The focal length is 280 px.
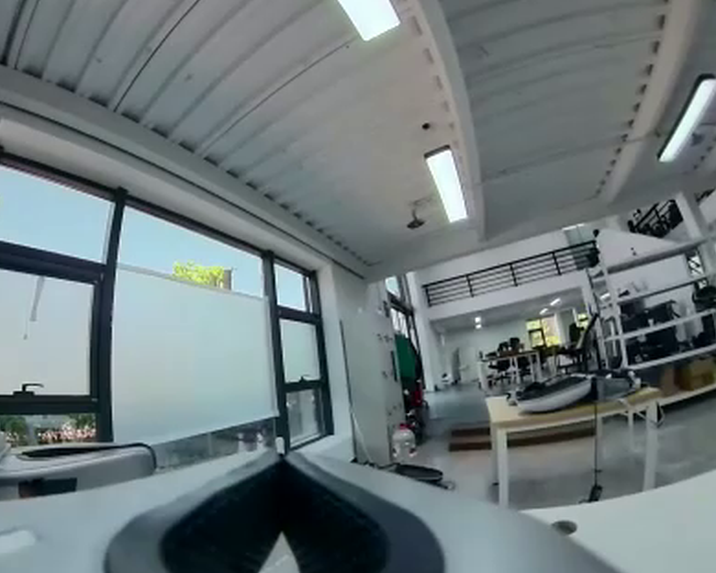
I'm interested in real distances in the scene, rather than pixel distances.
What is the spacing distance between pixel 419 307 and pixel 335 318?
231.5cm

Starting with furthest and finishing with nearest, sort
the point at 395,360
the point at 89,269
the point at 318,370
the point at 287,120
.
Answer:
the point at 395,360
the point at 318,370
the point at 287,120
the point at 89,269

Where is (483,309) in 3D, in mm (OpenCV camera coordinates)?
(2170, 359, 4787)

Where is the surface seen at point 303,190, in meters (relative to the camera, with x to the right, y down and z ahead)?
(-0.496, -0.947, 2.622)

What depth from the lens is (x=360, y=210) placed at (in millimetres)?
3177

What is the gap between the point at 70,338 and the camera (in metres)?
1.023

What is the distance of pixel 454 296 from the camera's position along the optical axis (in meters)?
5.032

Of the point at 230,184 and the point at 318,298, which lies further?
the point at 318,298

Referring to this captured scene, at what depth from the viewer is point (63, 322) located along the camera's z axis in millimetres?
1007

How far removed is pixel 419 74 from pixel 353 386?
3044 millimetres

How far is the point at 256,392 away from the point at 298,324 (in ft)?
3.459

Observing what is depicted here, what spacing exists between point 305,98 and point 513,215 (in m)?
3.189

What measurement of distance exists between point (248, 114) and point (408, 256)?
10.600 ft

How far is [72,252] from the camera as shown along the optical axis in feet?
3.779

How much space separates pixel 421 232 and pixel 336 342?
6.340ft

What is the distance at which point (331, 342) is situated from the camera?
3472 mm

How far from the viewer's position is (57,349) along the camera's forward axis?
93.7 centimetres

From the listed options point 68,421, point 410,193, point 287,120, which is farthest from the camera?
point 410,193

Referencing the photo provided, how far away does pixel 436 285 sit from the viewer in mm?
5256

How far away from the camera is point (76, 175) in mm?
1215

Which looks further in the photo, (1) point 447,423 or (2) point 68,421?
(1) point 447,423

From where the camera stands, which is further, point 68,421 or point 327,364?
point 327,364

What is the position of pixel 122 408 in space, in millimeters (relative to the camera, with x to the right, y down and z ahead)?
(-1437, 754, 1209)
